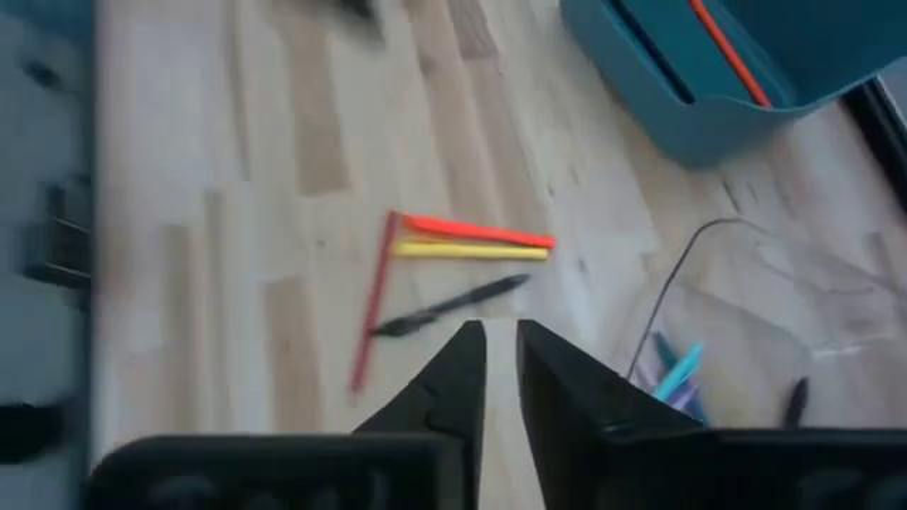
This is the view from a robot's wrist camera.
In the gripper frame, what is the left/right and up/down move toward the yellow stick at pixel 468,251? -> 1 mm right / 81 mm down
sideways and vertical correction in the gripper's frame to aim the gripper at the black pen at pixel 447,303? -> 18 mm left / 119 mm down
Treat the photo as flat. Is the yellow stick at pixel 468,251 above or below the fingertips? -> Above
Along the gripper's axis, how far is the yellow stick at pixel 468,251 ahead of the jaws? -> Approx. 284 mm
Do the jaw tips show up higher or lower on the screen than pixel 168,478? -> Higher
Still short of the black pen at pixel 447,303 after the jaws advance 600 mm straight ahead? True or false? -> False
